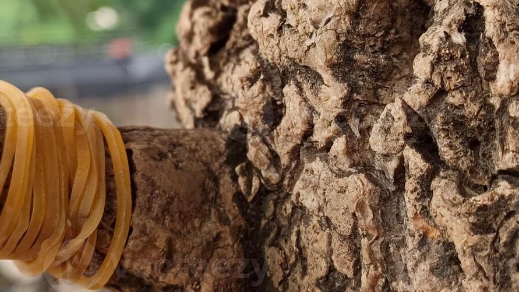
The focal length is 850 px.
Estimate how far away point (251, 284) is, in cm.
20.4
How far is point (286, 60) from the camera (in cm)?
19.9
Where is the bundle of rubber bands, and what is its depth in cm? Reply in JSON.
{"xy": [49, 190], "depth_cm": 19.3}
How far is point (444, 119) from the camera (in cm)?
18.4
